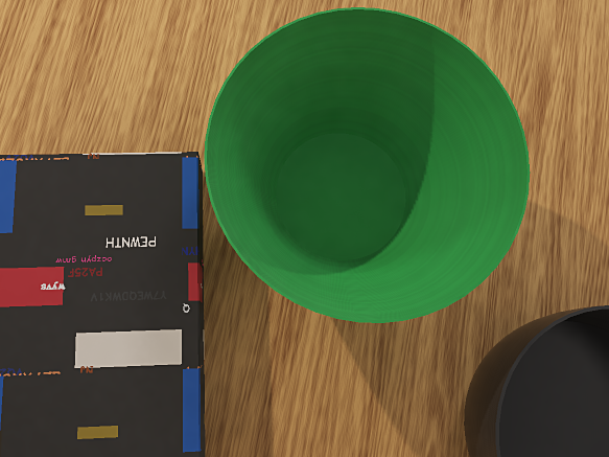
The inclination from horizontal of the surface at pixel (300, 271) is 64°.
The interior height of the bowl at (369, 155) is 7.2 centimetres.
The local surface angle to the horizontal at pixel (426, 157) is 62°.
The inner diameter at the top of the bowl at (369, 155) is 14.0 centimetres.
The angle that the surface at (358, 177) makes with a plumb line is 90°.
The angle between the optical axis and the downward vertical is 12°.
